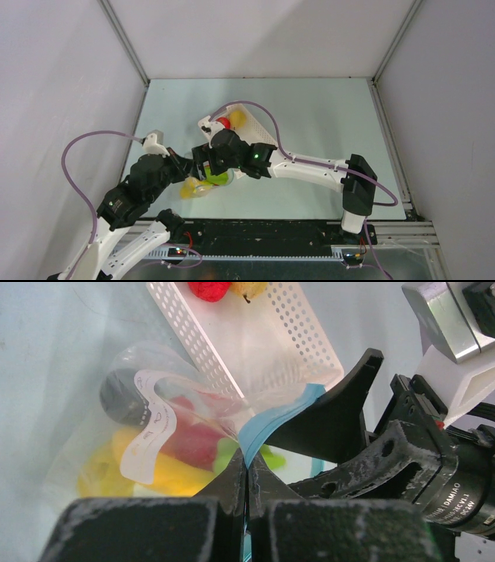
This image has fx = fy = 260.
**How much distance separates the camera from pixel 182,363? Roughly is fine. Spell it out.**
Three hundred eighty-three millimetres.

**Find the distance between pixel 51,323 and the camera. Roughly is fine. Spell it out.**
Three hundred fourteen millimetres.

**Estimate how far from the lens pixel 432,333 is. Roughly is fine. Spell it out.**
One hundred twenty-three millimetres.

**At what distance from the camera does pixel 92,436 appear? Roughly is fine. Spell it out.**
Three hundred nineteen millimetres.

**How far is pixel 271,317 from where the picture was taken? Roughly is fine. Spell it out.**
Four hundred eighty-five millimetres.

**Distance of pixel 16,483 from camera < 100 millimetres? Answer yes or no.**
No.

